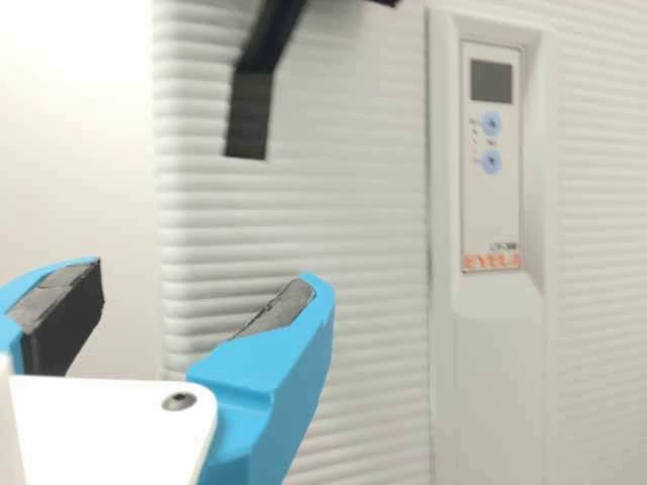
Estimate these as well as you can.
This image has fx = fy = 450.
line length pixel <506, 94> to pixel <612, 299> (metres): 0.118
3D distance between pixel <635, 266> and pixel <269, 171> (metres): 0.197
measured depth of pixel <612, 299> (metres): 0.234
